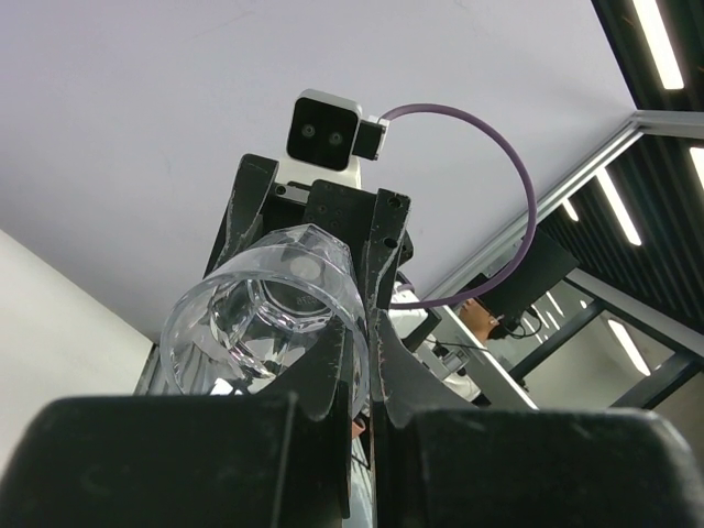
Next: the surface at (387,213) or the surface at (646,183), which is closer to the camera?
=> The surface at (387,213)
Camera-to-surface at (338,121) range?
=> 27.4 centimetres
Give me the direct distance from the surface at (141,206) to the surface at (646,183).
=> 352.0 centimetres
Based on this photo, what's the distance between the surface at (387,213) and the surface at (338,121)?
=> 7.2 centimetres
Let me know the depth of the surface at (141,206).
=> 68.3 centimetres
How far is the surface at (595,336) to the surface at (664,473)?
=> 490.8 centimetres
